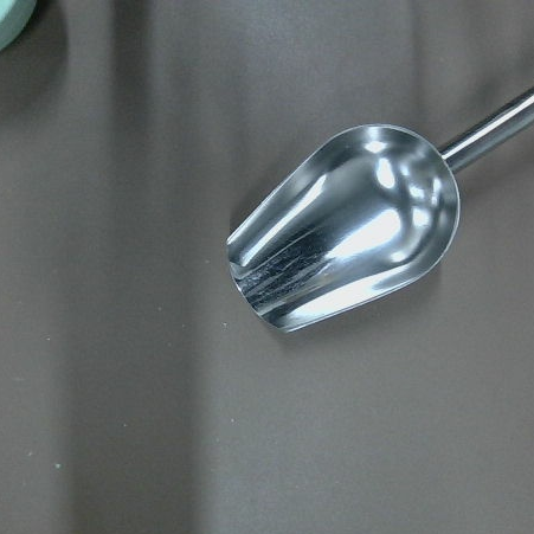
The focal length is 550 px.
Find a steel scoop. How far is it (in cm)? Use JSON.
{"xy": [349, 225], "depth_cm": 33.4}
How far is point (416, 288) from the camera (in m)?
0.360
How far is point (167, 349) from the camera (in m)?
0.358
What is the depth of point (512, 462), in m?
0.362
